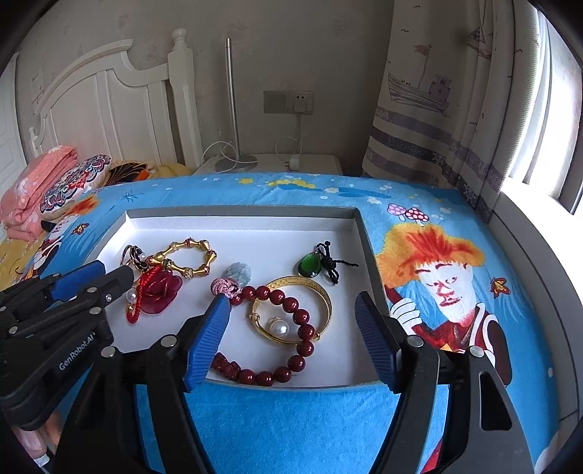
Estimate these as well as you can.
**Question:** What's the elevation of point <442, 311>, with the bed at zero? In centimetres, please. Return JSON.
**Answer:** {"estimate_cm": 0.0}

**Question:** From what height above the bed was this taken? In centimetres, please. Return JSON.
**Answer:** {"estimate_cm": 16.2}

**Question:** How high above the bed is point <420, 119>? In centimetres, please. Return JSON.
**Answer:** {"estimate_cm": 9.3}

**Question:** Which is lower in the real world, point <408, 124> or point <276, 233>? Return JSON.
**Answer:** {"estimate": "point <276, 233>"}

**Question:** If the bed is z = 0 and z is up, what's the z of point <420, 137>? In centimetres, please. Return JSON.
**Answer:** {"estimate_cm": 4.8}

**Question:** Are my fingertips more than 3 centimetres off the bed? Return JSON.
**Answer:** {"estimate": true}

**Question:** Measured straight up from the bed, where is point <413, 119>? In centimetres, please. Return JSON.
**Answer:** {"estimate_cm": 8.8}

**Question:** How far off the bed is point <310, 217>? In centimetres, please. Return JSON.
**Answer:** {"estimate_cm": 1.7}

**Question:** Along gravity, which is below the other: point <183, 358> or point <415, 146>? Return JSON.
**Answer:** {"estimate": "point <415, 146>"}

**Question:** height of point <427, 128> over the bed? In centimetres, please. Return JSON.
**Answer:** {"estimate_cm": 7.5}

